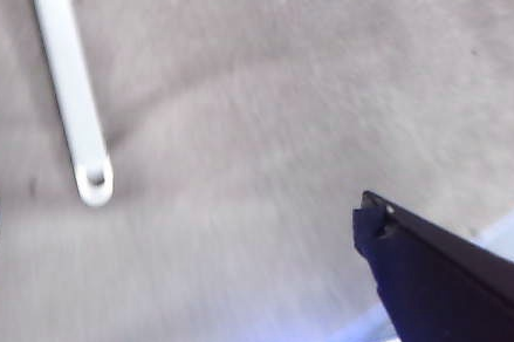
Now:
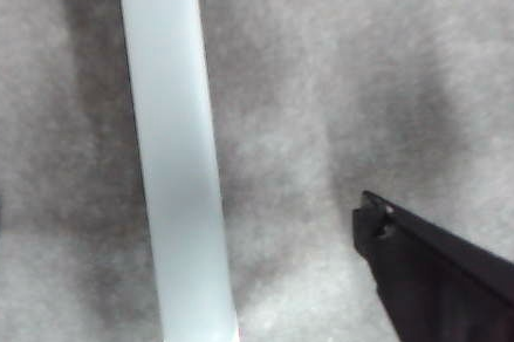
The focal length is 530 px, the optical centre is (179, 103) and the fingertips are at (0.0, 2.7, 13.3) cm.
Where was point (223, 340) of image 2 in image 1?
[101, 157]
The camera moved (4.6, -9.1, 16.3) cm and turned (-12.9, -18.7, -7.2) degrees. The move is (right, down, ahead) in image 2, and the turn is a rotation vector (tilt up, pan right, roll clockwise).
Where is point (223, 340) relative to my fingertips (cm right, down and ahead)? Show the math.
Match in image 1: (101, 157)
Lens distortion: small
Without the rotation = (101, 157) rotated by (12.9, 18.7, 7.2) degrees = (277, 37)
Disparity in y = 37 - 340 = -303 px
Pixels from centre = 37 - 103 = -66 px
Depth = (focal length · move down - pixels from centre · move ahead) / disparity = (530 · (-9.1) - (-66) · 16.3) / (-303) = (-4823 - (-1075.8)) / (-303) = -3747.2 / (-303) = 12.4 cm
Right of the camera = (x - centre x) · depth / focal length = (223 - 179) · 12.4 / 530 = 1.0 cm
Down from the camera = (y - centre y) · depth / focal length = (340 - 103) · 12.4 / 530 = 5.5 cm
From the fingertips = (right, down, depth) - fingertips = (1.0, 5.5, 12.4) - (0.0, 2.7, 13.3) = (1.0, 2.8, -0.9) cm
Between the fingers? no
